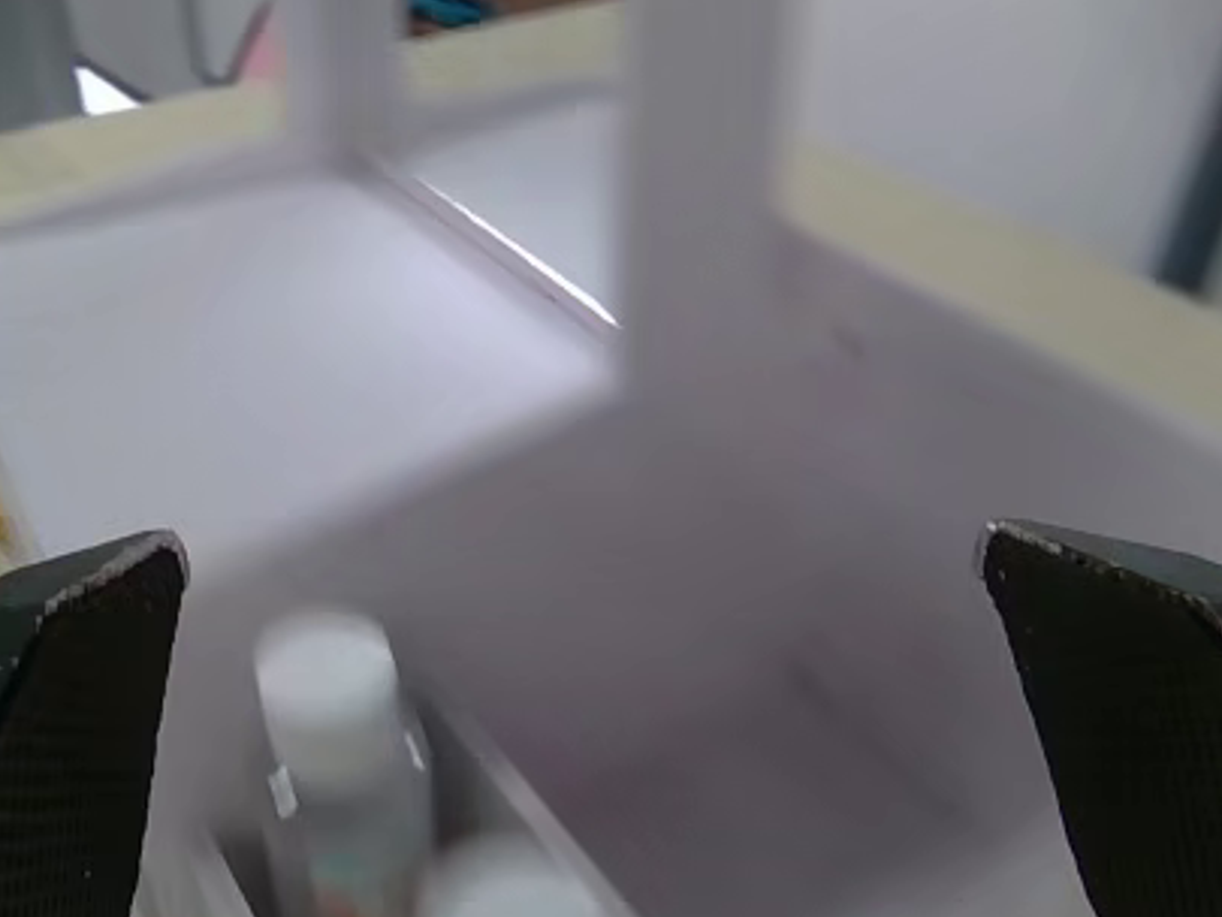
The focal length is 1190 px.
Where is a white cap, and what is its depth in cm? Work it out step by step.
Location: (330, 680)
Endpoints: (265, 712), (396, 690)
Apparent size = sqrt((396 - 265)^2 + (712 - 690)^2) = 133 px
Physical size ≈ 2.1 cm
Depth = focal length * physical size / apparent size = 1190 * 2.1 / 133 = 18.8 cm
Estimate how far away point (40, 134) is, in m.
0.711
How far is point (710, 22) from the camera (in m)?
0.196
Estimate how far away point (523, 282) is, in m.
0.266
